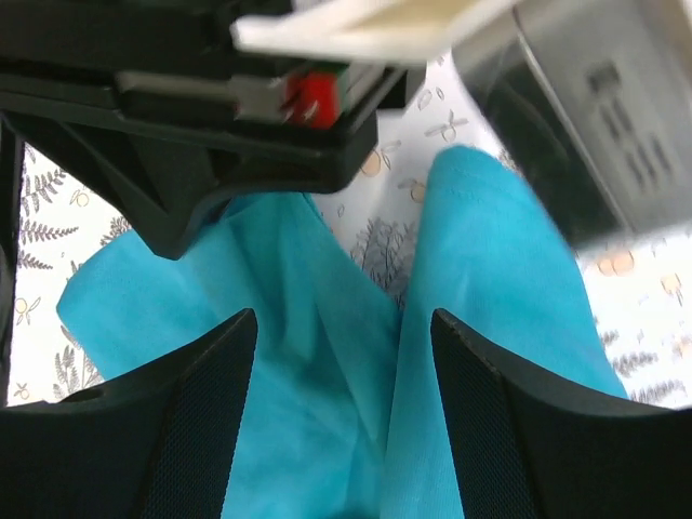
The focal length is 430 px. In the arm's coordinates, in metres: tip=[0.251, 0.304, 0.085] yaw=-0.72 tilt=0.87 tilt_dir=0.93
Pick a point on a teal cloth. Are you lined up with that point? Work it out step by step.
Teal cloth: at (342, 438)
Where the gripper would land if it went straight down: (348, 312)
Gap right in the picture ≈ -0.005 m
Gap up in the picture ≈ -0.059 m
Picture right, in the arm's axes = (cos(yaw), sin(yaw)) = (cos(-0.72), sin(-0.72)) = (0.752, -0.659)
Picture up, in the arm's axes = (-sin(yaw), cos(yaw)) = (0.659, 0.752)
Move = gap right × picture right + gap up × picture up = -0.005 × (0.752, -0.659) + (-0.059) × (0.659, 0.752) = (-0.043, -0.041) m
Goal = tip + move = (0.251, 0.304) + (-0.043, -0.041) = (0.208, 0.263) m
Distance to move = √((-0.043)² + (-0.041)²) = 0.059 m
Lined up (within 0.02 m)? 0.059 ≥ 0.02, so no
